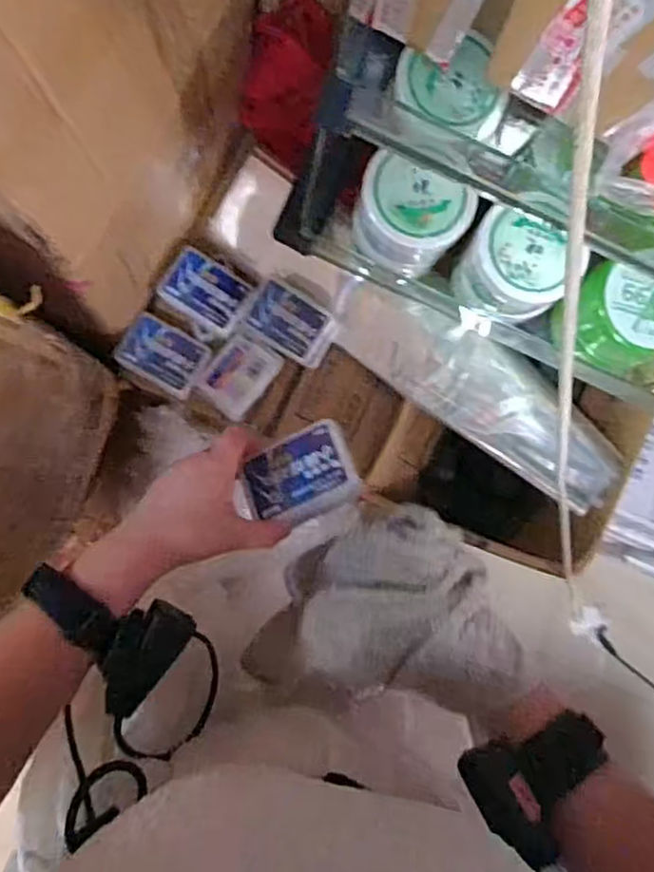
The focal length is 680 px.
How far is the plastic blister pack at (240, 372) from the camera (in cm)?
75.1
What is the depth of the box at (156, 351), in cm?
73.4
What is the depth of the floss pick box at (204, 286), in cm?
72.4
